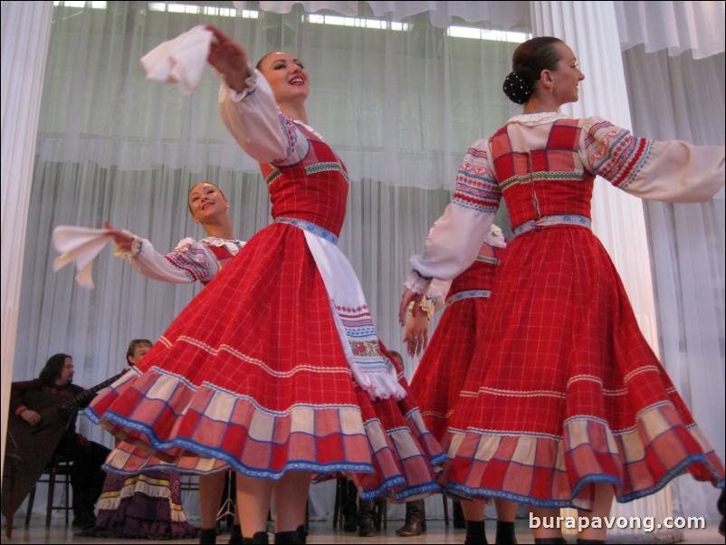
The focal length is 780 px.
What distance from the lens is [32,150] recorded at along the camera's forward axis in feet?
8.24

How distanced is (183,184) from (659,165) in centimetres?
480

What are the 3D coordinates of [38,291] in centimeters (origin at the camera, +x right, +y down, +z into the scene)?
(-259, 16, 621)

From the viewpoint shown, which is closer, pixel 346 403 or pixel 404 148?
pixel 346 403

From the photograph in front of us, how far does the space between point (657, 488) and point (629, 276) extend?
1980 mm

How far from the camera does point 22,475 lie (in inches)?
186

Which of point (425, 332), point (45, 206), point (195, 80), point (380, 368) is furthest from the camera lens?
point (45, 206)

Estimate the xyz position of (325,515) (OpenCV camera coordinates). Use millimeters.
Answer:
(-292, 1889, 6043)

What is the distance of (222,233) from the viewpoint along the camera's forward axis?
3.69 meters

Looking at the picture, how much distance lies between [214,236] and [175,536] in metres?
1.87

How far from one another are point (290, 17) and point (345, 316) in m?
4.62

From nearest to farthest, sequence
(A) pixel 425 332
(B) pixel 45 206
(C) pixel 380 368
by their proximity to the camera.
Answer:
(C) pixel 380 368 < (A) pixel 425 332 < (B) pixel 45 206

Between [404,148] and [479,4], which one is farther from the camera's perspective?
[404,148]

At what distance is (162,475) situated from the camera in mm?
4574

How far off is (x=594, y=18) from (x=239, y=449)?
10.5 feet

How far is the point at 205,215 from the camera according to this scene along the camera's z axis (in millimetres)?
3701

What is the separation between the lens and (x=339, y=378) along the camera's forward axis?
2111mm

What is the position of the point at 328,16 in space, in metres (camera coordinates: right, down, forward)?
(-0.29, -2.14, 6.49)

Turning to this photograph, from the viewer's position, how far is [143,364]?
2.25m

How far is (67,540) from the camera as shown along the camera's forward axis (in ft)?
12.9

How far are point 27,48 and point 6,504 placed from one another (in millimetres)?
3184

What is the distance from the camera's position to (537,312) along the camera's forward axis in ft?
7.52
